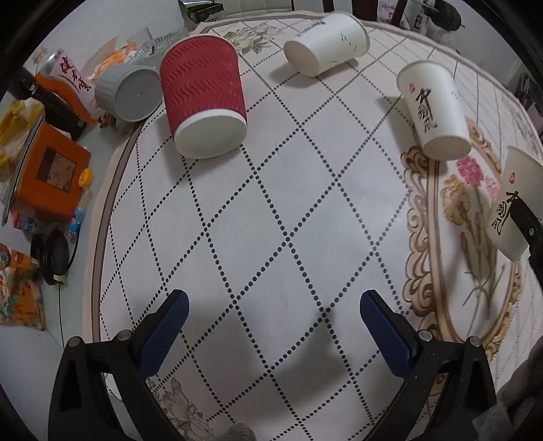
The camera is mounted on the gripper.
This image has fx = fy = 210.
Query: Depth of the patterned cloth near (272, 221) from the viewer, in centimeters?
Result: approximately 16 centimeters
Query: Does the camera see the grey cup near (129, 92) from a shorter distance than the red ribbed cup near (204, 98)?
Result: no
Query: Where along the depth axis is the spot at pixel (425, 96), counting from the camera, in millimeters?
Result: approximately 118 millimeters
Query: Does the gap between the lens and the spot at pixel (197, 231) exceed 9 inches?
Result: no
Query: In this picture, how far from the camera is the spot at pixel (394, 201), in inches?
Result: approximately 6 inches
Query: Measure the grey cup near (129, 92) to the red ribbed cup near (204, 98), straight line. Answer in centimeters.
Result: approximately 14 centimeters
